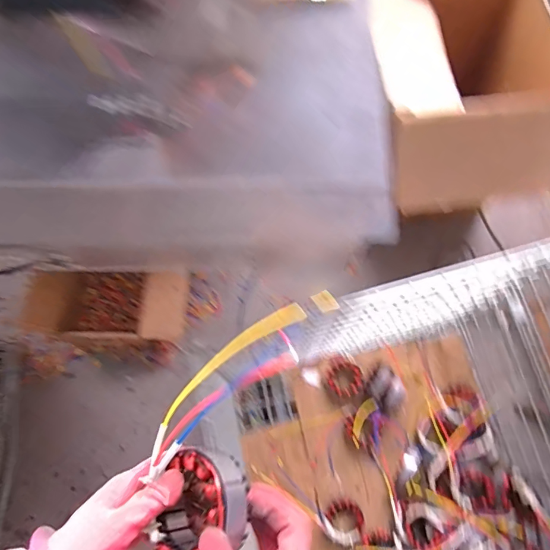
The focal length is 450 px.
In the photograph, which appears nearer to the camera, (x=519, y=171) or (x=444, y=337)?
(x=519, y=171)

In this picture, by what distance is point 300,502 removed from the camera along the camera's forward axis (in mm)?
974

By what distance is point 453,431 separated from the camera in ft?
3.077

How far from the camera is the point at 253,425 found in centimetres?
105.0

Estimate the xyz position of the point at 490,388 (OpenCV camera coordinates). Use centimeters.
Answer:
(48.4, 25.5, 100.3)

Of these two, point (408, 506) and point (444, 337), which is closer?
point (408, 506)

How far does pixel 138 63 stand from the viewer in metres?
0.516

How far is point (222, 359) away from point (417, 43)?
0.908 metres

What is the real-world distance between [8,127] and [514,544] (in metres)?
1.146

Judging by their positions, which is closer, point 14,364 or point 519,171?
point 519,171

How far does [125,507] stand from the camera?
340 mm

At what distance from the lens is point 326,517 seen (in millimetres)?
960

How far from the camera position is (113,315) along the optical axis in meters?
1.265

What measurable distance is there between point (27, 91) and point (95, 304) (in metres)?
0.711

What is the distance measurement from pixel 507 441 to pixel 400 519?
11.12 inches

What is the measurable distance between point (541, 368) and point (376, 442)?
374 millimetres

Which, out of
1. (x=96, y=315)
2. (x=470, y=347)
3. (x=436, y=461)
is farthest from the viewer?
(x=96, y=315)

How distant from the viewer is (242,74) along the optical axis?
0.583 meters

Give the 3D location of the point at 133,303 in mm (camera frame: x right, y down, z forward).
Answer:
(-401, 80, 1266)

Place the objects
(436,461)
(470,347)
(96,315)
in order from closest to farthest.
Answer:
(436,461) → (470,347) → (96,315)

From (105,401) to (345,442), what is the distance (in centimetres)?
68.5

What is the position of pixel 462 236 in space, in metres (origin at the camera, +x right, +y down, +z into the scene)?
(0.564, -0.117, 1.344)

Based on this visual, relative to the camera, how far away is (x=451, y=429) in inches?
36.95
